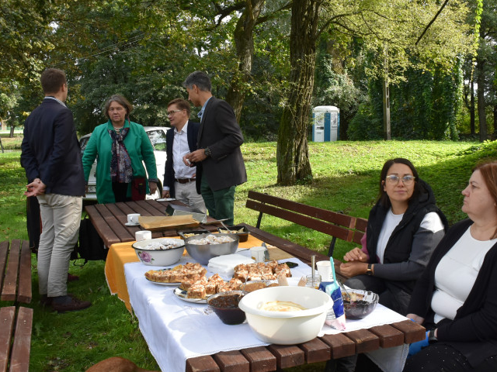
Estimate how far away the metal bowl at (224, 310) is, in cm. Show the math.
Edges: (208, 299), (245, 321)
True size: about 18.6 cm
Size in pixels = sqrt((245 - 208)^2 + (321 - 299)^2) = 43 px
Focal length: about 540 px
Distance = focal length * true size / size in pixels = 540 * 18.6 / 43 = 233.6 cm
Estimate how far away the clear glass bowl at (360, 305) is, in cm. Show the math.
Edges: (343, 301), (378, 301)
True size: about 16.3 cm
Size in pixels = 378 - 343 = 35 px
Distance = focal length * true size / size in pixels = 540 * 16.3 / 35 = 251.5 cm
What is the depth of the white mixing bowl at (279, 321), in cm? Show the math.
Edges: (239, 305), (332, 305)
True size: about 37.1 cm
Size in pixels = 332 - 239 = 93 px
Distance = focal length * true size / size in pixels = 540 * 37.1 / 93 = 215.4 cm
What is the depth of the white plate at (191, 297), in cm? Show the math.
Edges: (173, 291), (207, 302)
True size: about 17.7 cm
Size in pixels = sqrt((207 - 173)^2 + (302 - 291)^2) = 36 px
Distance = focal length * true size / size in pixels = 540 * 17.7 / 36 = 265.5 cm
